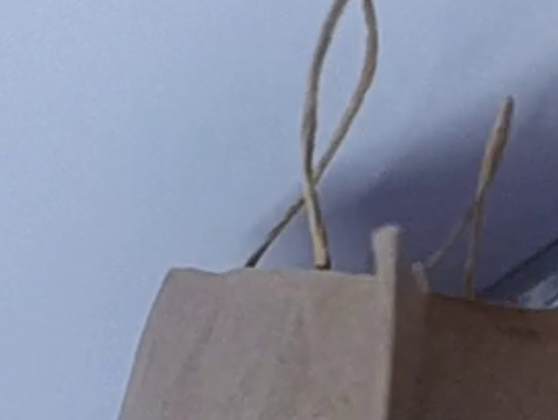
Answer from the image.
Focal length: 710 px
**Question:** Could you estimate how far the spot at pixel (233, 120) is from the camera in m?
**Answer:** 0.341 meters

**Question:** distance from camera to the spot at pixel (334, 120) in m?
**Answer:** 0.339 meters

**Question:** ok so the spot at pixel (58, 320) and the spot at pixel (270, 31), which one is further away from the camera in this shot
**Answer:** the spot at pixel (58, 320)

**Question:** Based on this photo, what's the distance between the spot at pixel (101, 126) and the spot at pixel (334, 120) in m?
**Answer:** 0.114 meters

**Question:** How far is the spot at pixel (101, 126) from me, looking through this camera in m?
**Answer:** 0.345 meters

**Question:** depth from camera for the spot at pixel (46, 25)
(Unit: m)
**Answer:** 0.310 meters

